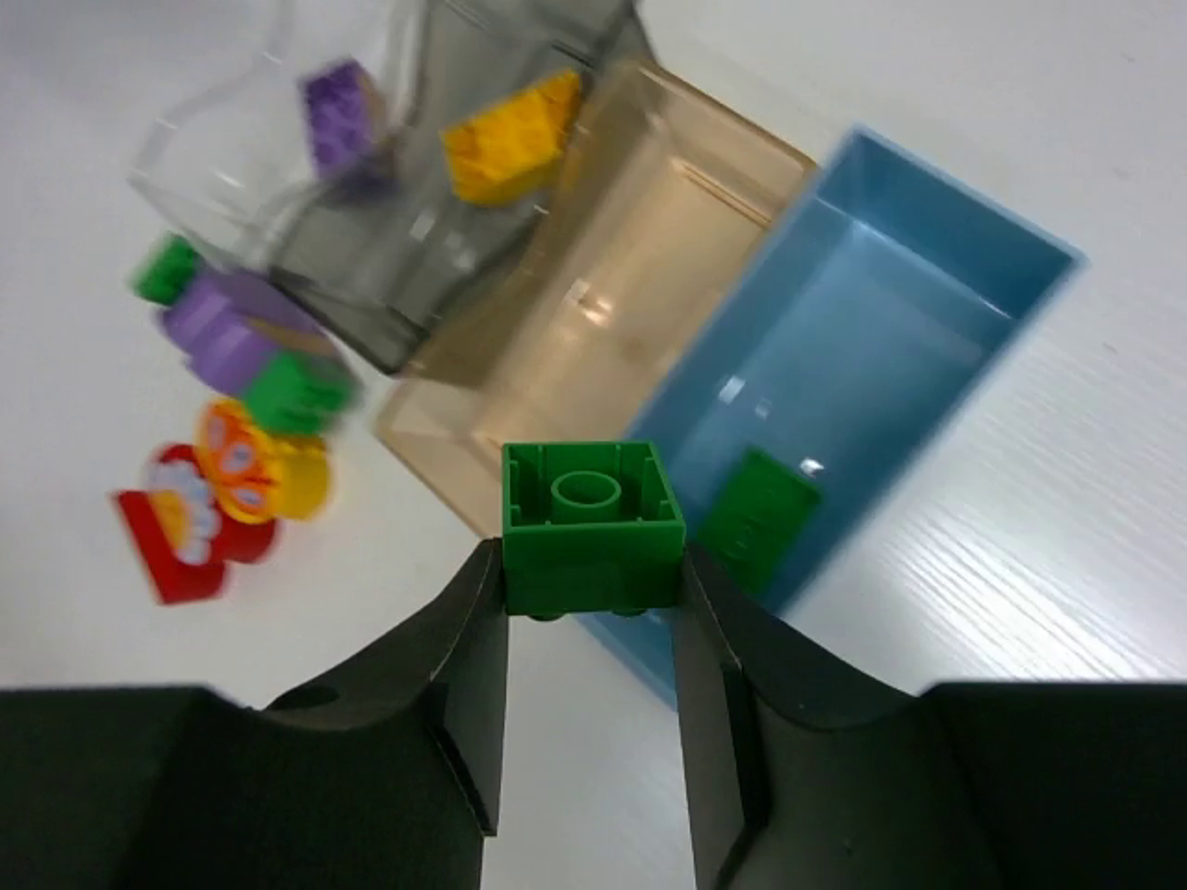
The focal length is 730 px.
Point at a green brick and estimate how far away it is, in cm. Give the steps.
Location: (590, 510)
Edges: (502, 531), (682, 528)
Apparent size = √((682 − 502)² + (531 − 528)²) = 180 px
Real size ≈ 3.3 cm
Distance from the camera = focal length × real size ÷ apparent size = 730 × 3.3 ÷ 180 = 13.4 cm
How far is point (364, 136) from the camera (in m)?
0.33
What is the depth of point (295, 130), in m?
0.37
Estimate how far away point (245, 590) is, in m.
0.36
